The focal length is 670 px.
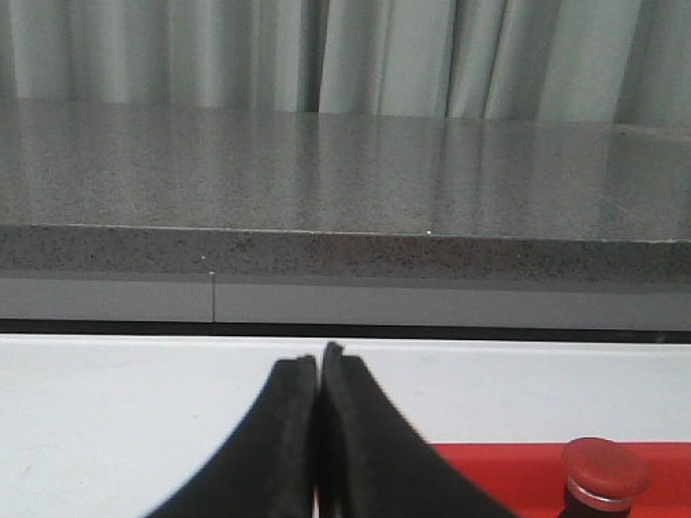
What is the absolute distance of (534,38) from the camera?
109.6cm

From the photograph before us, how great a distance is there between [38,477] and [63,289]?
7.60 inches

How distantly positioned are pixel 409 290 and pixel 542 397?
13.7cm

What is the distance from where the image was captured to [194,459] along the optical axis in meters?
0.428

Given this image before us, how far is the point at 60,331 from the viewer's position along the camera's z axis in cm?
57.6

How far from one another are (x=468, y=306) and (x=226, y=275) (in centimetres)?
21.3

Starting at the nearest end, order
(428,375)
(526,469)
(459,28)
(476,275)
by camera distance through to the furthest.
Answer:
(526,469) < (428,375) < (476,275) < (459,28)

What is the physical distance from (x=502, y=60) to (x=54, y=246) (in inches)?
31.35

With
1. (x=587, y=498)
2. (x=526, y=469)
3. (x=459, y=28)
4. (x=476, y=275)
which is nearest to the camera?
(x=587, y=498)

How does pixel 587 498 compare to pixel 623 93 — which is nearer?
pixel 587 498

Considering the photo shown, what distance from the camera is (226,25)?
1.033 meters

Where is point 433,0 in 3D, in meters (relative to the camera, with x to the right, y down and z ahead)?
(0.135, -0.399, 1.038)

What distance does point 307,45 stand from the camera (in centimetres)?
106.7

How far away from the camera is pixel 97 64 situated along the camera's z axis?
1059 mm

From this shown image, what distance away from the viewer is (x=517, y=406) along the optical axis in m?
0.506

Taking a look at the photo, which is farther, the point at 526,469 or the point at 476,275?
the point at 476,275

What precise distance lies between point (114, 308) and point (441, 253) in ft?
0.924

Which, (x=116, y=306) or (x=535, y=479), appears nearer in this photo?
(x=535, y=479)

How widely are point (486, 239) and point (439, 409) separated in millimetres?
150

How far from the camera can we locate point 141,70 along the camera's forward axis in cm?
106.2

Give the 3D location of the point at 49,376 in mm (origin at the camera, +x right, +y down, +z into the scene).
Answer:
(-227, 90, 510)

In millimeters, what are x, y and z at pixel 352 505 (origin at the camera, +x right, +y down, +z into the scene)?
(1, 27, 73)

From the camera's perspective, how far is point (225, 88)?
108.7cm
